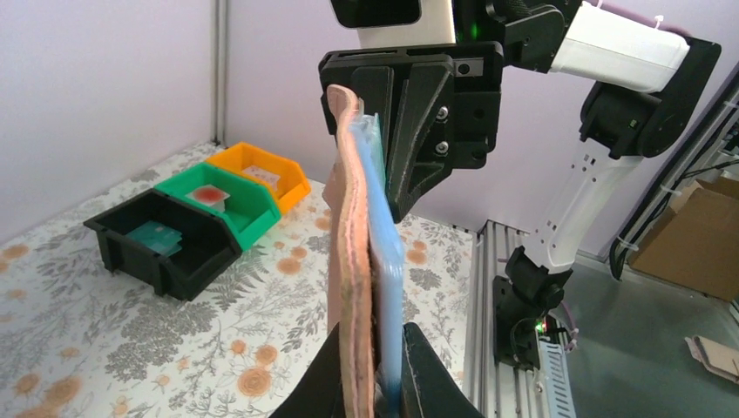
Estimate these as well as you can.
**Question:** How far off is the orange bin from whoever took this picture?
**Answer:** 0.808 meters.

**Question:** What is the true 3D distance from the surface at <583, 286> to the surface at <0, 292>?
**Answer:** 0.983 meters.

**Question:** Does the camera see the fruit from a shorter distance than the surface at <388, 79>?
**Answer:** No fruit visible.

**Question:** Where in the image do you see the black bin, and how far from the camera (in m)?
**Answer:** <131, 248>, 0.516 meters

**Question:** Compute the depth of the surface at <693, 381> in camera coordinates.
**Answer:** 0.632 meters.

